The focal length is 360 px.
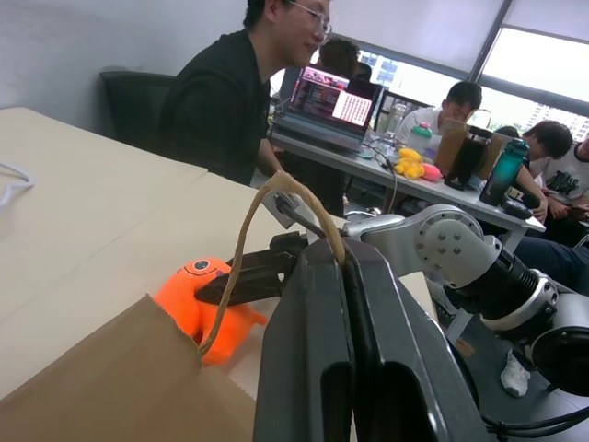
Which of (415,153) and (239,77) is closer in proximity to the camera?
(239,77)

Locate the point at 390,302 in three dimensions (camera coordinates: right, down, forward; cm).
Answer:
(1.8, 1.5, 6.7)

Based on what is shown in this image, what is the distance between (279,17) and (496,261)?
31.07 inches

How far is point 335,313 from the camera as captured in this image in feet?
0.210

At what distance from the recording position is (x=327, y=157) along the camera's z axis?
3.508 ft

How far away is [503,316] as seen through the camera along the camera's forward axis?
321 millimetres

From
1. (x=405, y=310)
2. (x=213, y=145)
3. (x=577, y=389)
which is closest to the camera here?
(x=405, y=310)

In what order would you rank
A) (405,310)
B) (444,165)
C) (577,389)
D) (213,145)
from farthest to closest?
1. (444,165)
2. (213,145)
3. (577,389)
4. (405,310)

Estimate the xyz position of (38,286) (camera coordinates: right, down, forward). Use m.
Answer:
(-0.240, 0.060, 0.334)

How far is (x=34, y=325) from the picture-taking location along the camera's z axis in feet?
0.972

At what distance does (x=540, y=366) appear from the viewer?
11.75 inches

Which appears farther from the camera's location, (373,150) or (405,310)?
(373,150)

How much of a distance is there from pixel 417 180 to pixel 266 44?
57.3 centimetres

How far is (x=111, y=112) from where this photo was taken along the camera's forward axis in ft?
3.018

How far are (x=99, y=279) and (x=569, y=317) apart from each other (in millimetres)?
430

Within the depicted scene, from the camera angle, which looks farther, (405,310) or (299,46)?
(299,46)

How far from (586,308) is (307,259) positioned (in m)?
0.334

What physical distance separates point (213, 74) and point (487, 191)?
0.832 metres

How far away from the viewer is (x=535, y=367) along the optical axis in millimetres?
309

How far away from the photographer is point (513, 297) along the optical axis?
31.3 cm

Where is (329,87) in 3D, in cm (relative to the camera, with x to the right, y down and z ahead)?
(11.2, -44.6, 118.5)

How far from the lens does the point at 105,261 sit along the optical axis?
1.282ft
